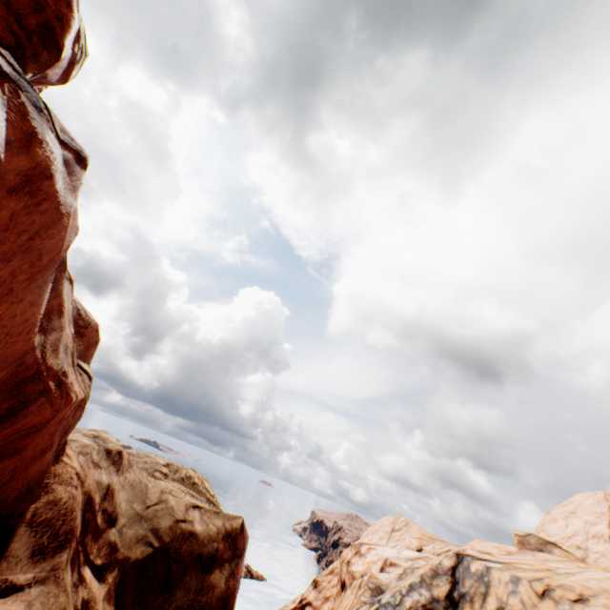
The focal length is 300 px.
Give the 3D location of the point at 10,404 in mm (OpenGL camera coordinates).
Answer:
(-4413, -1490, -4562)

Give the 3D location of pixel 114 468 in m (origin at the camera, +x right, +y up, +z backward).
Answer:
(-6.25, -5.38, -10.03)

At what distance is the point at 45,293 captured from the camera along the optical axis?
4.72 meters

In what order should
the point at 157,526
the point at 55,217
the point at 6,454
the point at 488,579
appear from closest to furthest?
the point at 55,217 < the point at 6,454 < the point at 157,526 < the point at 488,579

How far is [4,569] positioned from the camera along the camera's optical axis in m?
4.53

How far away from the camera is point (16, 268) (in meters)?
3.78

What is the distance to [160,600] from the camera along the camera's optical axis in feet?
24.1

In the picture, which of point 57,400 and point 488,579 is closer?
point 57,400

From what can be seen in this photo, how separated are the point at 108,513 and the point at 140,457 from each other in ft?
21.7

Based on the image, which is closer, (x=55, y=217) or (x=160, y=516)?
(x=55, y=217)

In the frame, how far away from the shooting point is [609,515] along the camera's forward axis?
34250mm

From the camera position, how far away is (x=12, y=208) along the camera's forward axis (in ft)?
10.7

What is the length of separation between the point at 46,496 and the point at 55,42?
760cm

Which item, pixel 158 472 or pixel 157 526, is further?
pixel 158 472

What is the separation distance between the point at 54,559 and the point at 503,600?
71.0 ft

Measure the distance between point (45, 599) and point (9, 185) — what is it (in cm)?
564

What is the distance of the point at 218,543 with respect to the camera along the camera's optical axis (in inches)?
365

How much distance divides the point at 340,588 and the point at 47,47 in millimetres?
41840

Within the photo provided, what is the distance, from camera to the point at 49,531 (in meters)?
5.29

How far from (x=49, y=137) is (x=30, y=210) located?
103 centimetres

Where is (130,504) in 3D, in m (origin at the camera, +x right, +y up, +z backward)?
(-5.29, -6.04, -9.22)

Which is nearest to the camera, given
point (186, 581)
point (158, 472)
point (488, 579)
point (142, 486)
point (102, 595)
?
point (102, 595)

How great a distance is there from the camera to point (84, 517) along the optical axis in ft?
23.3
